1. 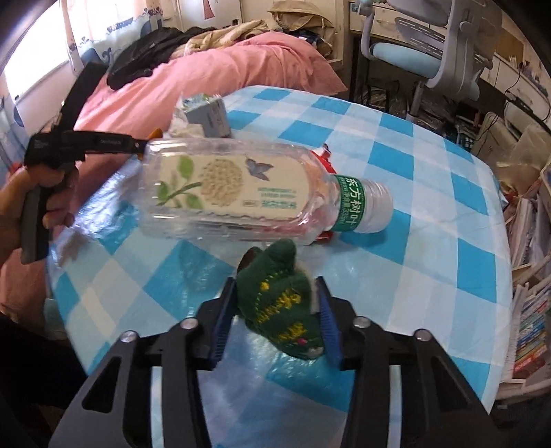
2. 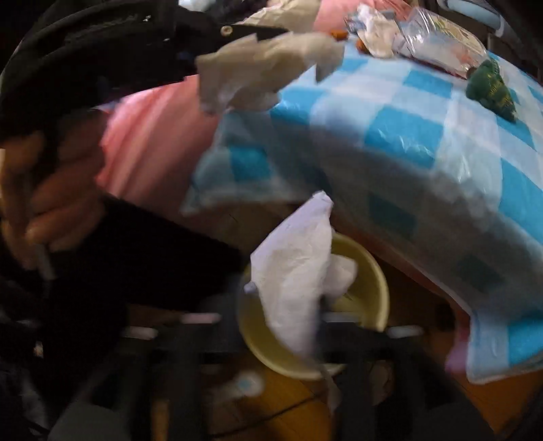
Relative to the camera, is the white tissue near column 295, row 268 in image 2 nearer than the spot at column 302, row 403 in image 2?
Yes
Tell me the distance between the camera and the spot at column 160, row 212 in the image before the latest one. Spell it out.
Ten centimetres
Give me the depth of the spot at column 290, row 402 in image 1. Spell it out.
Nine centimetres
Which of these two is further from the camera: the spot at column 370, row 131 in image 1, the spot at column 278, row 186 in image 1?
The spot at column 370, row 131 in image 1
